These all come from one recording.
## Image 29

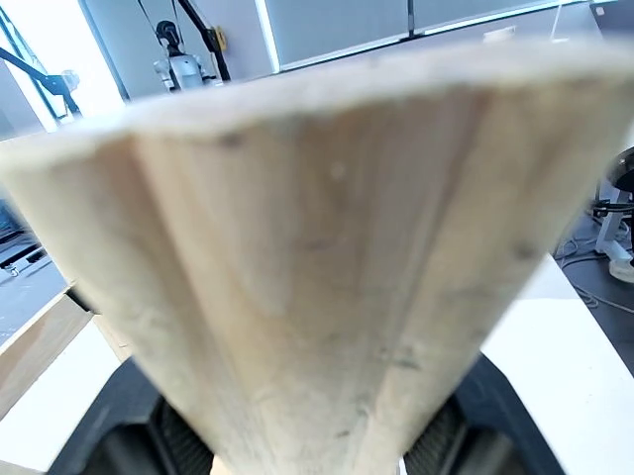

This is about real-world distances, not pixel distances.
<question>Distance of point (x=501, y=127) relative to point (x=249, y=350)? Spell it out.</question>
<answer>six centimetres</answer>
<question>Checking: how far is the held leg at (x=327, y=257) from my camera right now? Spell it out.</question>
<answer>six centimetres</answer>
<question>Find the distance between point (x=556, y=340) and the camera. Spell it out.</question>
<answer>twenty-four centimetres</answer>
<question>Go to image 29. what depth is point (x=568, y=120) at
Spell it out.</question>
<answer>seven centimetres</answer>
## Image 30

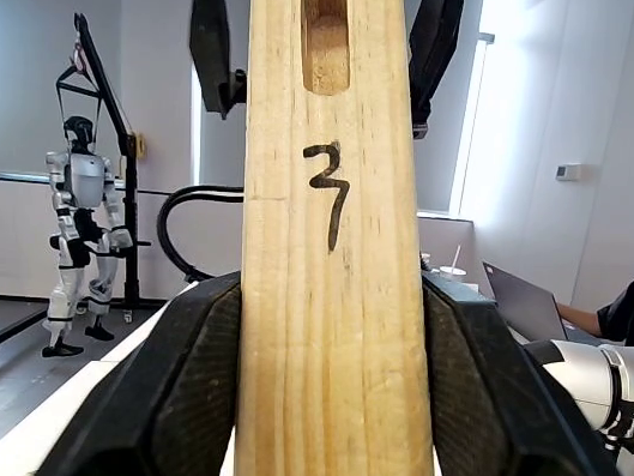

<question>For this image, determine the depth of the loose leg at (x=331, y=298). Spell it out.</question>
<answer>eight centimetres</answer>
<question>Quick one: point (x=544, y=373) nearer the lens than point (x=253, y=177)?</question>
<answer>yes</answer>
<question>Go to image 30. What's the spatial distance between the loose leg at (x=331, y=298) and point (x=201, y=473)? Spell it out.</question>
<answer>four centimetres</answer>
